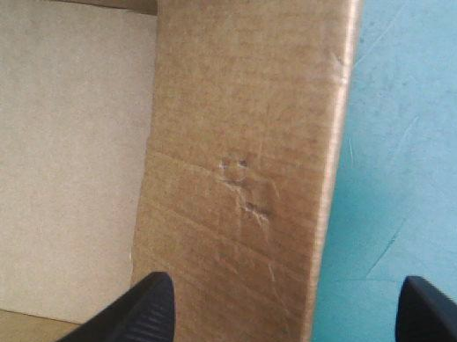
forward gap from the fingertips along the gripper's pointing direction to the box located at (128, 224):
118 millimeters.
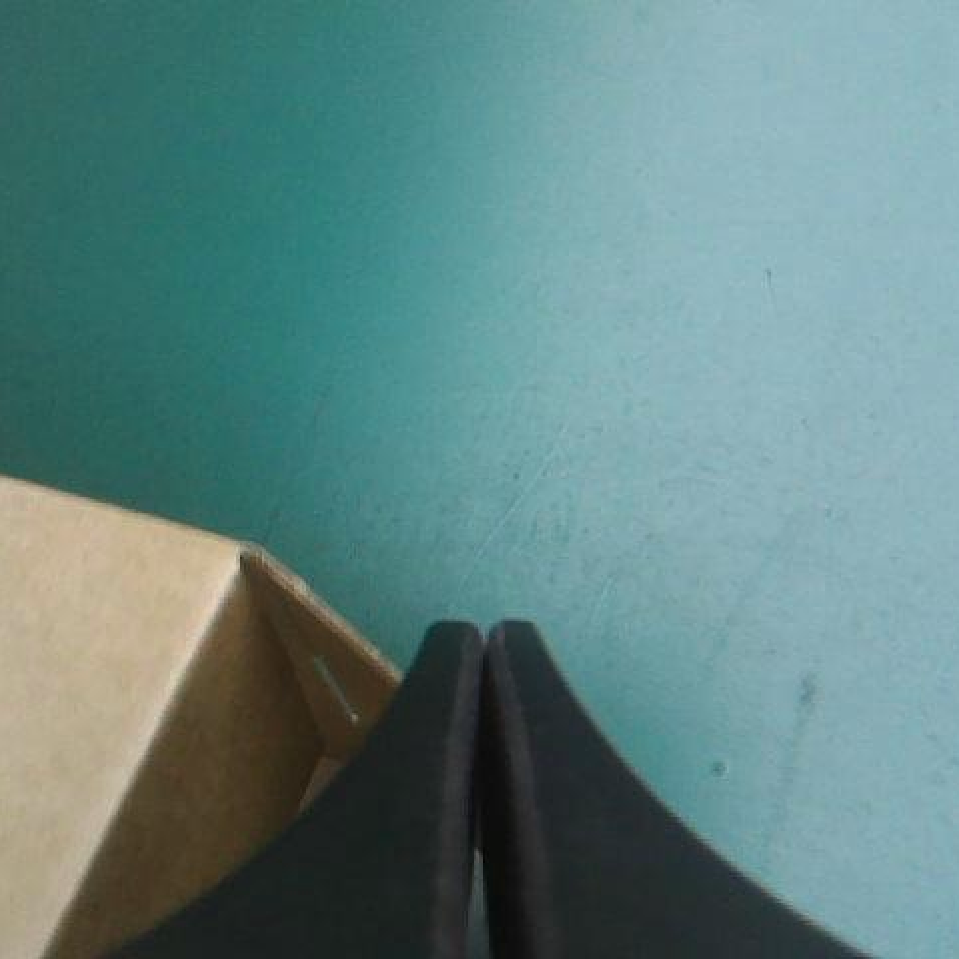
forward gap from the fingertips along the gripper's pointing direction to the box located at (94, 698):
52 millimeters.
